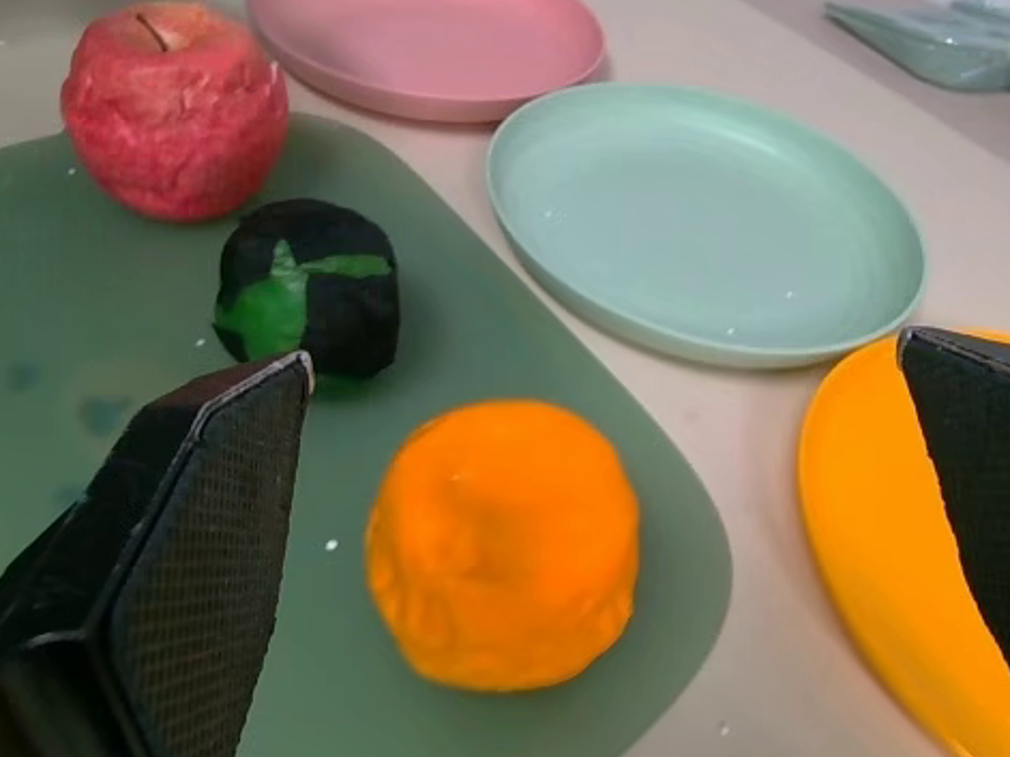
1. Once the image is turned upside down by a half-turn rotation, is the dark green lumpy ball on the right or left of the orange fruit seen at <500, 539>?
right
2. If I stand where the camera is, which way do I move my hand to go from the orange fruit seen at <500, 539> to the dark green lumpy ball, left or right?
left
